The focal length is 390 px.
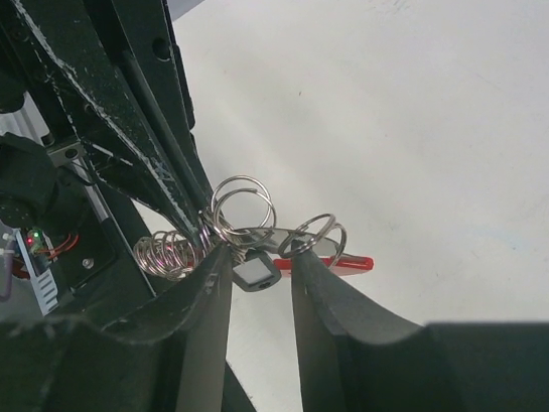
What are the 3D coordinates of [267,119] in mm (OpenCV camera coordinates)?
(-10, -119, 537)

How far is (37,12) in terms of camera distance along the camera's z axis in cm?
13.7

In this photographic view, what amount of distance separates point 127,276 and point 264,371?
0.204 metres

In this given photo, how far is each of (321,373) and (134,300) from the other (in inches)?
17.06

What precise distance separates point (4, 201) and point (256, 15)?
0.463 metres

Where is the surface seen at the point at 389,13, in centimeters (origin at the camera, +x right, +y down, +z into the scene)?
(16.8, -28.2, 57.4)

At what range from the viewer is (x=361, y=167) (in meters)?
0.473

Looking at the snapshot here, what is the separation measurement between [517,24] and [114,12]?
0.549 m

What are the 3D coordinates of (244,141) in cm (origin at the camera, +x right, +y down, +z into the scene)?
(-4.1, -8.7, 52.9)

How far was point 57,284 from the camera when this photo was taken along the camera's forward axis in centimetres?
49.0

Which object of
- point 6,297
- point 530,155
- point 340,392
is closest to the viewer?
point 340,392

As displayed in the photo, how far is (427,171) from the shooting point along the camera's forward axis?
1.485 feet

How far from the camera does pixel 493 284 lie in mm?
386

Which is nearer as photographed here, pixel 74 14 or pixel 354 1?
pixel 74 14

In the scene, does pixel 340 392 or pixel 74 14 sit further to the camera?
pixel 74 14

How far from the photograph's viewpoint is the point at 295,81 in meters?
0.556

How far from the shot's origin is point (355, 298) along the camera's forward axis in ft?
0.299

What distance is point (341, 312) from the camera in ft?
0.269

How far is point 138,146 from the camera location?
0.514 feet

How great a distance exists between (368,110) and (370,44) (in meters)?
0.117

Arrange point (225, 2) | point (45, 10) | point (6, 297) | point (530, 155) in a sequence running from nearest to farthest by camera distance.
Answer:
1. point (45, 10)
2. point (530, 155)
3. point (6, 297)
4. point (225, 2)

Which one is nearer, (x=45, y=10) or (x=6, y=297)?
(x=45, y=10)

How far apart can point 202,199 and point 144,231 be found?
36.5 cm
